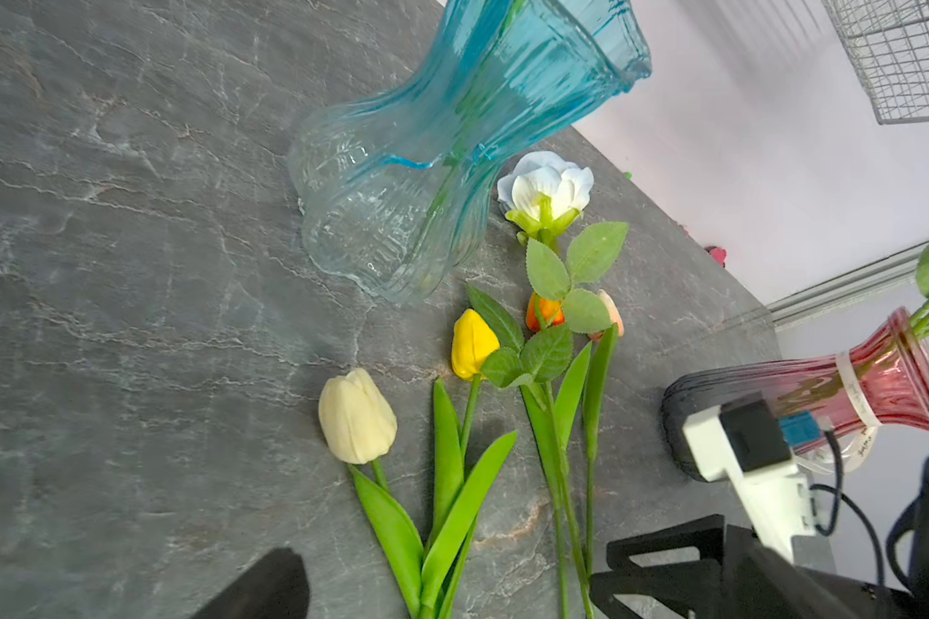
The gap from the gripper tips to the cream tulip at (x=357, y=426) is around 14.9 centimeters.
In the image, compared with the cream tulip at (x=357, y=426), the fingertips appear lower.
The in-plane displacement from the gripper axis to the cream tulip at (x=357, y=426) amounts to 7.7 centimeters left and 5.8 centimeters down.
